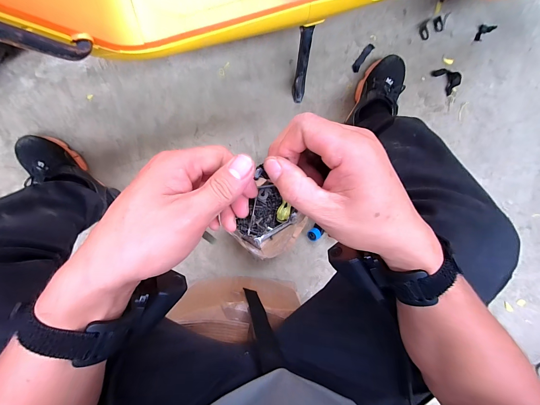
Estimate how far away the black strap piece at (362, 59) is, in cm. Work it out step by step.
Opposite edges: (372, 44), (353, 71)
Actual size ≈ 9.0 cm
Apparent size = √((372 - 353)² + (71 - 44)²) = 33 px
Focal length ≈ 250 px
Distance from the camera = focal length · actual size / apparent size = 250 · 9.0 / 33 = 68.2 cm
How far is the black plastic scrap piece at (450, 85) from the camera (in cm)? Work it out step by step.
Opposite edges: (432, 71), (450, 95)
Actual size ≈ 8.2 cm
Apparent size = √((450 - 432)² + (95 - 71)²) = 30 px
Distance from the camera = focal length · actual size / apparent size = 250 · 8.2 / 30 = 68.3 cm
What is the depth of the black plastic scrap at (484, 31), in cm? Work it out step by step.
Opposite edges: (474, 41), (495, 25)
Actual size ≈ 7.3 cm
Apparent size = √((495 - 474)² + (41 - 25)²) = 26 px
Distance from the camera = focal length · actual size / apparent size = 250 · 7.3 / 26 = 70.2 cm
